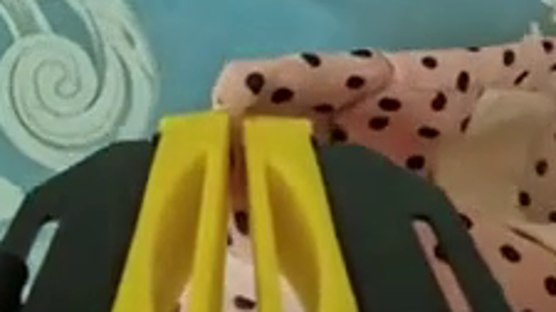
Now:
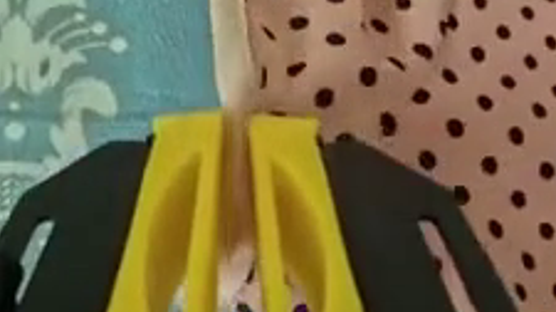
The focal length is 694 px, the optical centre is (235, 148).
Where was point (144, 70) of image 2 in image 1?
out of view
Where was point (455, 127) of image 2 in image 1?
out of view
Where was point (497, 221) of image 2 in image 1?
out of view
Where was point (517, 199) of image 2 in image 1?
out of view
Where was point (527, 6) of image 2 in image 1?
out of view
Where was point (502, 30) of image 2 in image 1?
out of view
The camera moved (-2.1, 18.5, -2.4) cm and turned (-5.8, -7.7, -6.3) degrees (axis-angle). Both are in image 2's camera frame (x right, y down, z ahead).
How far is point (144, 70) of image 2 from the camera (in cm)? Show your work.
Match in image 1: out of view, so can't triangulate
Estimated depth ≈ 27.3 cm
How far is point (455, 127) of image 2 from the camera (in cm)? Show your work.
Match in image 1: out of view, so can't triangulate
Estimated depth ≈ 28.3 cm
